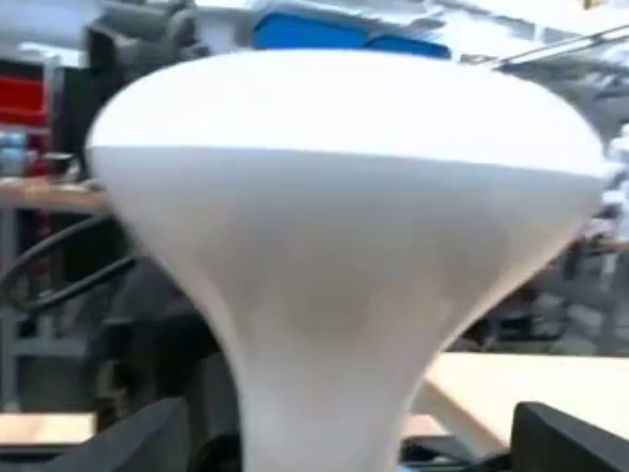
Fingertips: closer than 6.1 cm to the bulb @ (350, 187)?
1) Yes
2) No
1) Yes
